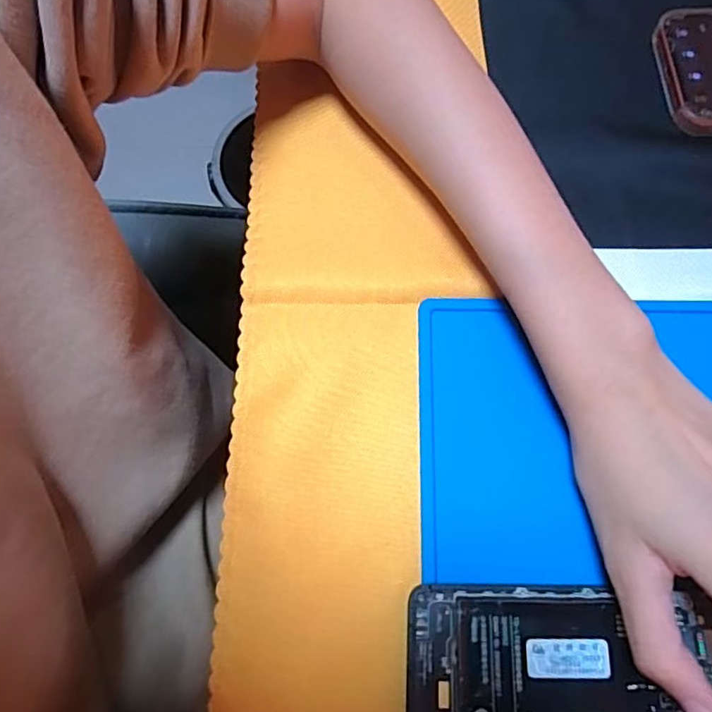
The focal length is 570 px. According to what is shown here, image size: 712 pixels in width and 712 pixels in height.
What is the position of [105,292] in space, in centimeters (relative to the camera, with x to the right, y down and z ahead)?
(-10.1, -2.7, 24.2)

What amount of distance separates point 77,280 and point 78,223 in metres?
0.03

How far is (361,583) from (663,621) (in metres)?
0.11

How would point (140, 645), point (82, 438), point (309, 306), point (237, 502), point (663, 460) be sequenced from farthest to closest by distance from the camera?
1. point (140, 645)
2. point (82, 438)
3. point (309, 306)
4. point (237, 502)
5. point (663, 460)

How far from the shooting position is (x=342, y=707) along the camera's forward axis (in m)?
0.21

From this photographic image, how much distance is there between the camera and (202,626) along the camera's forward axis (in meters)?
0.34

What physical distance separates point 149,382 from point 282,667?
0.14 meters

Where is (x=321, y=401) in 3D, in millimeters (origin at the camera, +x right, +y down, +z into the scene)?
(-14, 19, 249)

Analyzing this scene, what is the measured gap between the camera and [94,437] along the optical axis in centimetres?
29.5

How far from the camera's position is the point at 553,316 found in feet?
0.70

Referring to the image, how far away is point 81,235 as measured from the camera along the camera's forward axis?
0.736 feet

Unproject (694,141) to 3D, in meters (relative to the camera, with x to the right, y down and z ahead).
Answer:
(0.181, -0.115, 0.284)

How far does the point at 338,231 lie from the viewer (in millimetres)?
277

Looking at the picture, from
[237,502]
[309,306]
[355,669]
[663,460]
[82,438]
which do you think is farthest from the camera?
[82,438]

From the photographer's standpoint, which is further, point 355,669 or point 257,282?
point 257,282

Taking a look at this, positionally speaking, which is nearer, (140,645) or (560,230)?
(560,230)

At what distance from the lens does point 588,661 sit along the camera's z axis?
20.7 cm

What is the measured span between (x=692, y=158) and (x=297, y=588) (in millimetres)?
283

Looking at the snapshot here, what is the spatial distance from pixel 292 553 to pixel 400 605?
0.05m

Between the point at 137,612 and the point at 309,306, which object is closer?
the point at 309,306

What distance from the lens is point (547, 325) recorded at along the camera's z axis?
8.48 inches

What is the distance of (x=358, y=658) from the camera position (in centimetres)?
21.7

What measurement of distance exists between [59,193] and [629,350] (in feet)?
0.71
